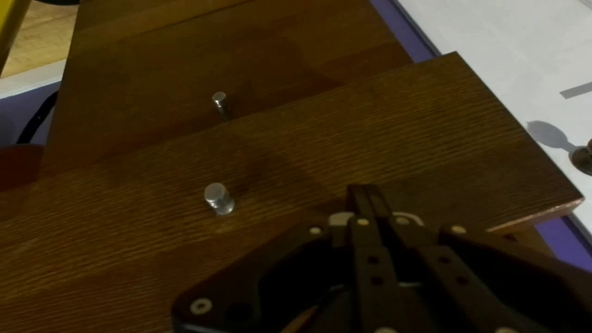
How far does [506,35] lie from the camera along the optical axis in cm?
87.6

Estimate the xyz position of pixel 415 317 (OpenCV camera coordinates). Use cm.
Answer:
(2.7, 3.5, 8.0)

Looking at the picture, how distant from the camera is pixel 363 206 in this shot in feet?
0.455

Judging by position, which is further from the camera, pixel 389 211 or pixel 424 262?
pixel 389 211

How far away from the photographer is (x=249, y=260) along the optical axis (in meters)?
0.101

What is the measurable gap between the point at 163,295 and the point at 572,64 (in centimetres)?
98.2

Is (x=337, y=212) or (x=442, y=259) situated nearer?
(x=442, y=259)

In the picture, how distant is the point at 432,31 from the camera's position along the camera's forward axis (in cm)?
92.4

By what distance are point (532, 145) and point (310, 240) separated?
0.150m

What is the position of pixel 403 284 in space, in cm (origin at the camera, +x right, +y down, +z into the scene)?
(3.0, 3.3, 9.6)

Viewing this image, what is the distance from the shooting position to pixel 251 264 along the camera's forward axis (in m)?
0.099

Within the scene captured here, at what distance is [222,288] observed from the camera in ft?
0.295

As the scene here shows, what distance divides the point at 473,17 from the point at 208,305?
42.85 inches

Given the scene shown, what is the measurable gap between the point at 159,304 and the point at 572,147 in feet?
2.557

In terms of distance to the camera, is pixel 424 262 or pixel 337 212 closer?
pixel 424 262

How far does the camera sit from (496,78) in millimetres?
791

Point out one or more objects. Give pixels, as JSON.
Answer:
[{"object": "partly open top drawer", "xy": [370, 143]}]

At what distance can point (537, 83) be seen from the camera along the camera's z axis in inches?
30.14
